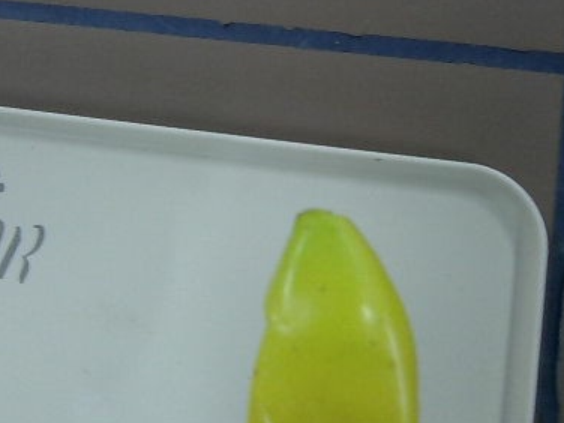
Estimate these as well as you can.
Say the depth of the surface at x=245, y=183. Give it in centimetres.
~33.2 cm
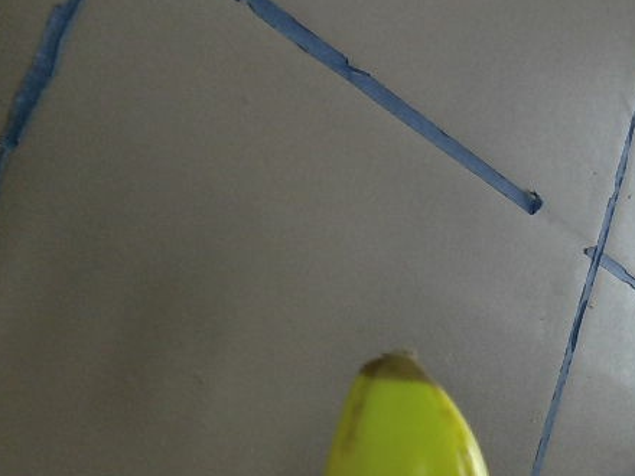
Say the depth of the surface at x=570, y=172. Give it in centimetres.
~46.4 cm
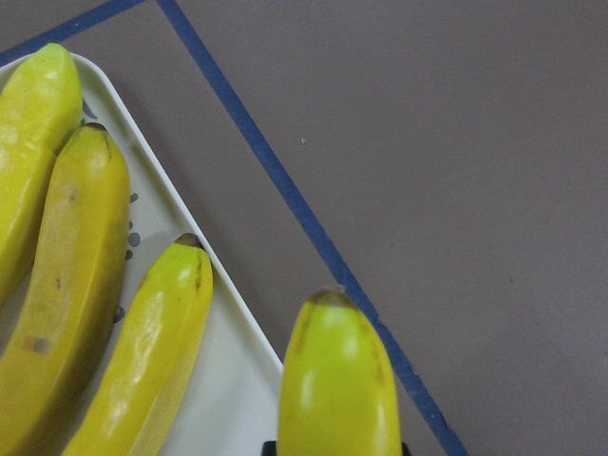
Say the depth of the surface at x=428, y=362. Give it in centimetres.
~24.0 cm
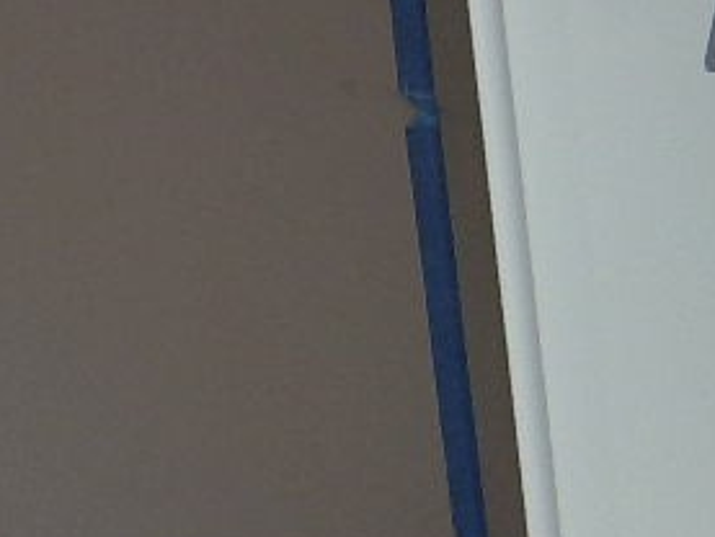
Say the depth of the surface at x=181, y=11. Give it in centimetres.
~33.8 cm
